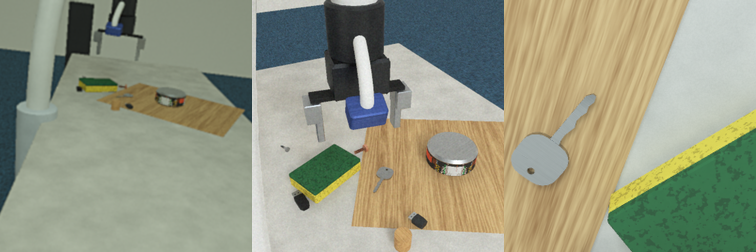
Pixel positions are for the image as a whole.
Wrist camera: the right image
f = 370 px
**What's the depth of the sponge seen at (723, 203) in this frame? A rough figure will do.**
18 cm

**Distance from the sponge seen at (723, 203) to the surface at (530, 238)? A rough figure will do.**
11 cm

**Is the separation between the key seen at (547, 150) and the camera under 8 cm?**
no

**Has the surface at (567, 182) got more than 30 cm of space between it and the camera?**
no

